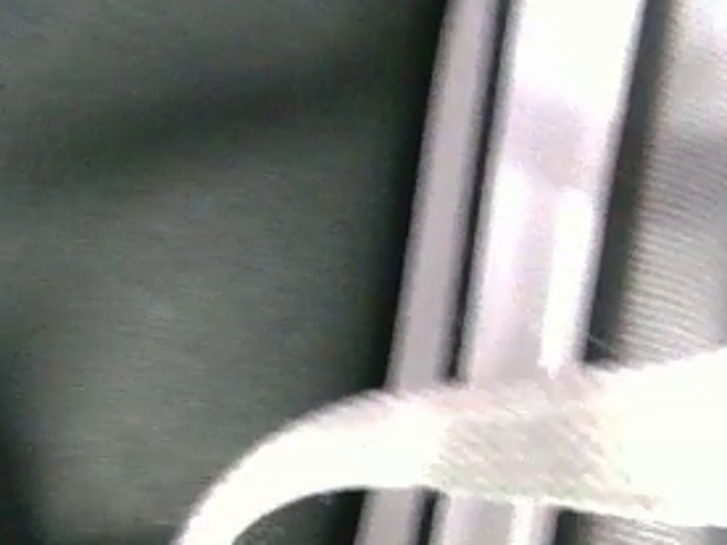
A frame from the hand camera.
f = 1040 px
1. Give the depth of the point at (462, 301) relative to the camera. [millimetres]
108mm
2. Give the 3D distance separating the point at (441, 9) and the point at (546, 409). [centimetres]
5.6cm
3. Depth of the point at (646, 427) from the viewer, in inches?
3.3in
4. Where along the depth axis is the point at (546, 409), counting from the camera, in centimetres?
8.7cm
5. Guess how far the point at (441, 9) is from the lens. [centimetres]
12.4cm
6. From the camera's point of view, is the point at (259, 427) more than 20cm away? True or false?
False
